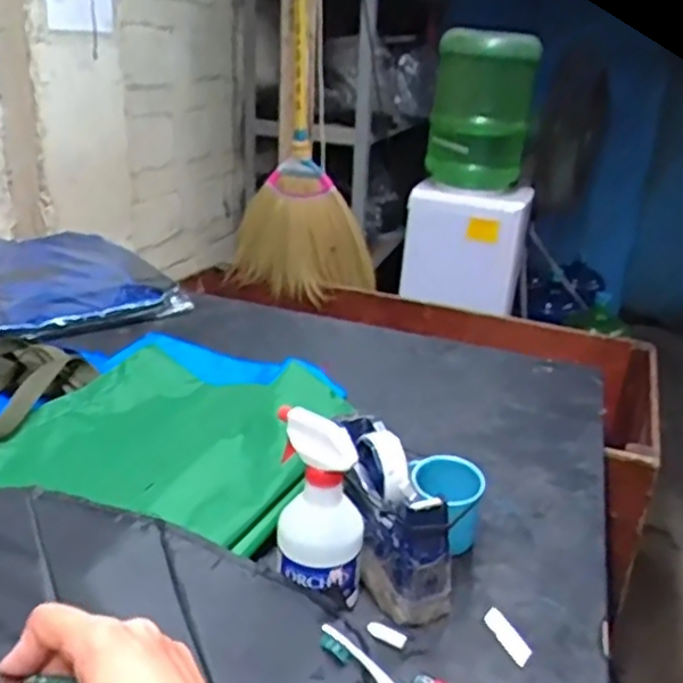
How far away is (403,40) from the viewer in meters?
2.583

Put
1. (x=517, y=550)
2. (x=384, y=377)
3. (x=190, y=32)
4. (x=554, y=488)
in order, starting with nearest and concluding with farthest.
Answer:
(x=517, y=550)
(x=554, y=488)
(x=384, y=377)
(x=190, y=32)

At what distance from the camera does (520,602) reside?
69.6cm

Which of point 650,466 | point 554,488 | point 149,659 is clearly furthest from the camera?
point 650,466

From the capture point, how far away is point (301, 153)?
74.74 inches

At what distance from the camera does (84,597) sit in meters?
0.609

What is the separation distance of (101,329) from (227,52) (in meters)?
1.314

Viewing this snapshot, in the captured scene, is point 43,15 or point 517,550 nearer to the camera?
point 517,550

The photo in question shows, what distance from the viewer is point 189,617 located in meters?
0.606

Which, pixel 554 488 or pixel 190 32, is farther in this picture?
pixel 190 32

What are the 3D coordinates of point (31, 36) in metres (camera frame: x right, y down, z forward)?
(-0.592, -0.581, 1.371)

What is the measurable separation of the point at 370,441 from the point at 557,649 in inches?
10.05

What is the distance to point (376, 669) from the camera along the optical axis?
58.2cm

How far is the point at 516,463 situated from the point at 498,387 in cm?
15.6

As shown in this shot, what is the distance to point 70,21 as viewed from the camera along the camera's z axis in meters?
1.429

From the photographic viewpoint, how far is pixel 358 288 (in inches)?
77.42

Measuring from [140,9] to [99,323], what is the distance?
3.287 ft

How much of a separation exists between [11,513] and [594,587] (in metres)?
0.578

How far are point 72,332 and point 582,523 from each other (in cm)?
83.6

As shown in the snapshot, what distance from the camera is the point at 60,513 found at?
0.677 metres

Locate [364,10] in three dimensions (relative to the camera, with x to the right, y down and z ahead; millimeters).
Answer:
(65, -928, 2015)

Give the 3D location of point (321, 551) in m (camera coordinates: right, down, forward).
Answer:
(-0.018, 0.187, 0.640)

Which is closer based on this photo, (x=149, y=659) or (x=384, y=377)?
(x=149, y=659)
